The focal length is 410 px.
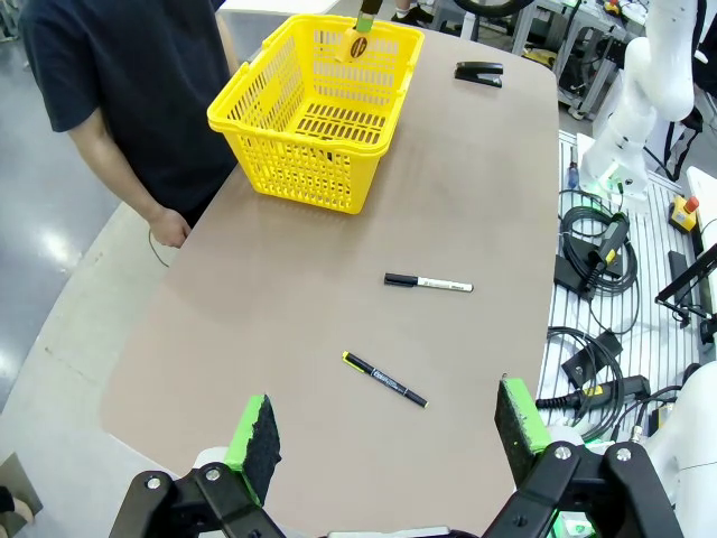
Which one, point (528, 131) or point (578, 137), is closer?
point (528, 131)

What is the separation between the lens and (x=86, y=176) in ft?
6.237

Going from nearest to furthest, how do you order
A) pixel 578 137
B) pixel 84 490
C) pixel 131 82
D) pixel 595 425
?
1. pixel 131 82
2. pixel 595 425
3. pixel 578 137
4. pixel 84 490

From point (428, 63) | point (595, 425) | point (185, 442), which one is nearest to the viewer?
point (185, 442)

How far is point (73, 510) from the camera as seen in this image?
3.603ft

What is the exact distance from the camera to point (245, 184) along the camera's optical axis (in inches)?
27.24

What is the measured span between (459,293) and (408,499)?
31.1 centimetres

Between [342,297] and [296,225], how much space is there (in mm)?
149

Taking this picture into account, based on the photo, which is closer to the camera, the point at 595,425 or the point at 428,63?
the point at 595,425

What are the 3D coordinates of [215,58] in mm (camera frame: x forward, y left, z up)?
(702, 285, 431)

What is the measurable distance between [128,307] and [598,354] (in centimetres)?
166.5

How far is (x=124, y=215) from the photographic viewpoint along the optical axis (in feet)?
5.755

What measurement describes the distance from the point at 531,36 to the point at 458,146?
2425mm

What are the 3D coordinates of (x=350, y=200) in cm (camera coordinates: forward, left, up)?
(61.0, 1.1, 11.2)

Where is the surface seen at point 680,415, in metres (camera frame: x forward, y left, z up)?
(0.372, -0.407, -0.178)

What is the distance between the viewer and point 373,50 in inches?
27.12

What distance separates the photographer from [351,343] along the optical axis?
1.849 feet

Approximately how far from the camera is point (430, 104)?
2.688 ft

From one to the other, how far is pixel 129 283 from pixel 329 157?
1.435m

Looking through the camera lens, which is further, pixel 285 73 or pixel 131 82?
pixel 285 73

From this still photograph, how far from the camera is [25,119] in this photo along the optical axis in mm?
2202

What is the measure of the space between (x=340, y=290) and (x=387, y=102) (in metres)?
0.415

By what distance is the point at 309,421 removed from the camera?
508 millimetres
